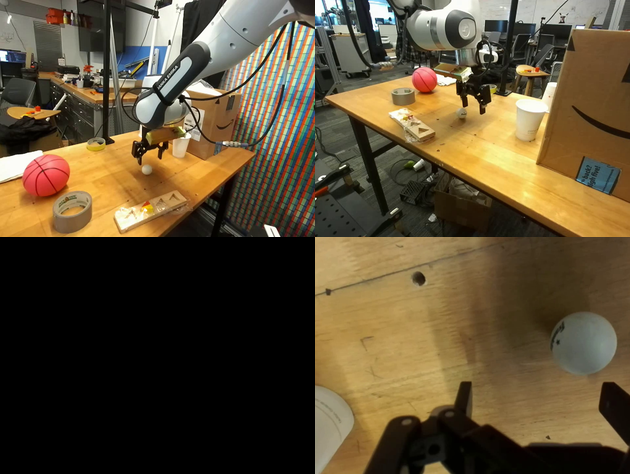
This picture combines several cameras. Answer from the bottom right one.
Measured from the camera, the closer of point 440,368 and the white ball seen at 584,343 is the white ball seen at 584,343.
From the viewpoint of this photo, point 484,251 is 159 mm away.
Comparing point 605,327 and point 409,294, the smaller distance from the camera belongs to point 605,327.
The z-distance from the camera to point 432,401 is 212 mm.
In this image, the depth of point 467,270 is roughly 165 mm.
Point 416,375 has a depth from the camera of 205 mm.
The distance from point 432,401 to the white ball seen at 584,343 is 135 mm.
